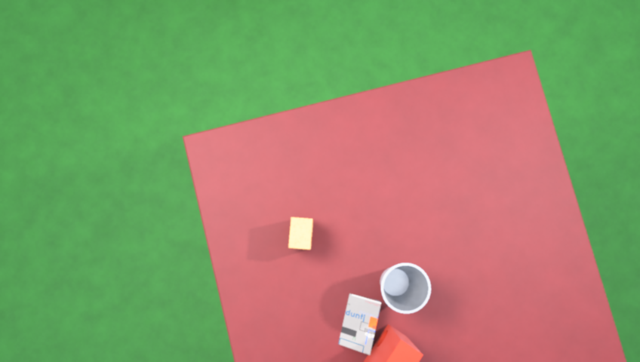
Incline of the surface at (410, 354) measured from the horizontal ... 0°
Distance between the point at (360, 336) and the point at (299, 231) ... 19.4 cm
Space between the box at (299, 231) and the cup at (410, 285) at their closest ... 11.1 cm
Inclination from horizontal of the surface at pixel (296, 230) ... 0°
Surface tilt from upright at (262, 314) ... 90°
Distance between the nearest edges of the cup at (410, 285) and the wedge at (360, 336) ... 1.2 cm
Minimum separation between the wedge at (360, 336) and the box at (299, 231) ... 9.3 cm
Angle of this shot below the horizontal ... 84°
